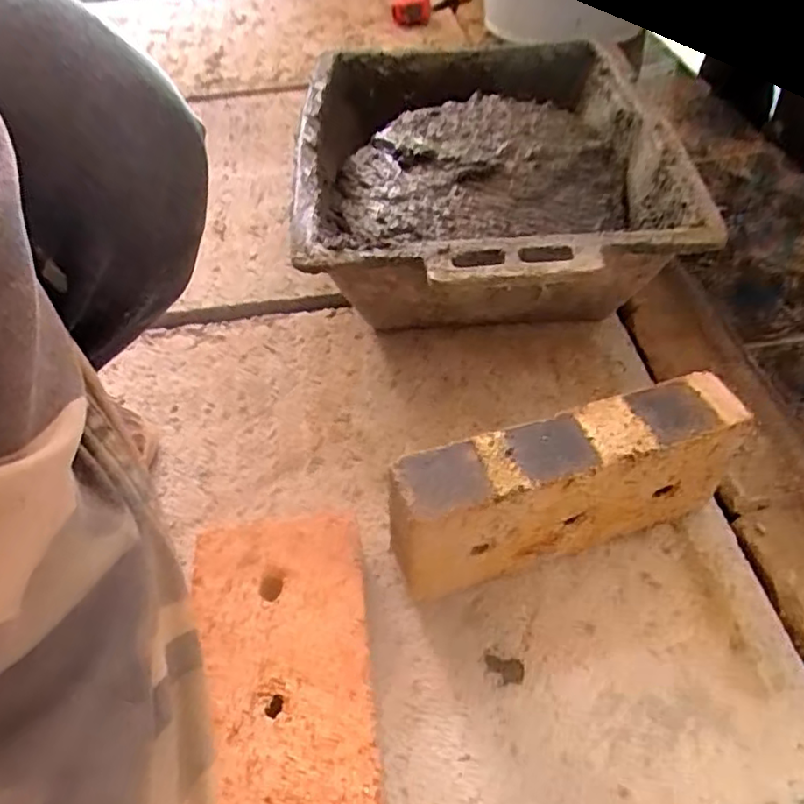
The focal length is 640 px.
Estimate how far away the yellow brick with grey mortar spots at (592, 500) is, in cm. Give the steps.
Edge pixels: (391, 537), (750, 418)
True size ≈ 26.3 cm
Size in the image = √((750 - 391)² + (537 - 418)²) = 378 px
Distance = focal length × true size / size in the image = 640 × 26.3 / 378 = 44.5 cm
